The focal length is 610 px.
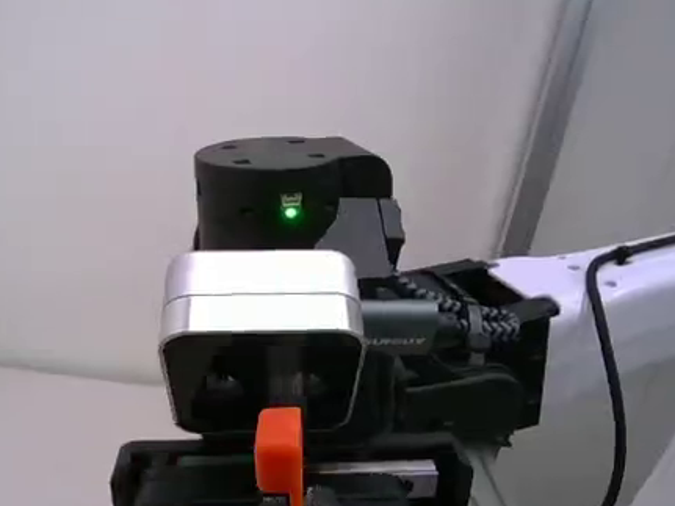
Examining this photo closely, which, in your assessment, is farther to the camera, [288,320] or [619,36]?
[619,36]

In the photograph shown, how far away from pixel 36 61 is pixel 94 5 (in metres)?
0.107

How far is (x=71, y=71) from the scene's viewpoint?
2.613ft

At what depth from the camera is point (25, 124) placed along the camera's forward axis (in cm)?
81.3

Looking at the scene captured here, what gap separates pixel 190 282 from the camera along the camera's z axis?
0.125 metres

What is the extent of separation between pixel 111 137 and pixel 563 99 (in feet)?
1.950

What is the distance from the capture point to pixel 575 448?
3.377 ft

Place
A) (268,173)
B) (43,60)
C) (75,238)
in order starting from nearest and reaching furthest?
(268,173)
(43,60)
(75,238)

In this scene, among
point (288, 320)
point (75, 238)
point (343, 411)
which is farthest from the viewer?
point (75, 238)

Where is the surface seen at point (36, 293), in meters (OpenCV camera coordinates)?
(-0.455, 0.061, 0.892)

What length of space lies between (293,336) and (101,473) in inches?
28.85

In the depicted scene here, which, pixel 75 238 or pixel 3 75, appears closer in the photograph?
pixel 3 75

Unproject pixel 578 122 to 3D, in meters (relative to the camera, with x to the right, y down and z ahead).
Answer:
(0.314, -0.168, 0.834)

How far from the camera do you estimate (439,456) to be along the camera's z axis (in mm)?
178

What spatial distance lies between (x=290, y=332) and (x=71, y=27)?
80.0cm

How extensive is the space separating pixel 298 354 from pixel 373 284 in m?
0.032

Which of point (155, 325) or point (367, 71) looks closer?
point (367, 71)

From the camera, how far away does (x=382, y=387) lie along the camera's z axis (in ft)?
0.530

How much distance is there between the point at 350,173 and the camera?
22.4 centimetres

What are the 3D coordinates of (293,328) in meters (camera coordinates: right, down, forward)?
(-0.009, 0.015, 0.119)

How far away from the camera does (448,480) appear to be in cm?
17.7

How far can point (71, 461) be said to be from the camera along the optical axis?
2.454 feet

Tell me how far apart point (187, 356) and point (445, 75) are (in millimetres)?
766
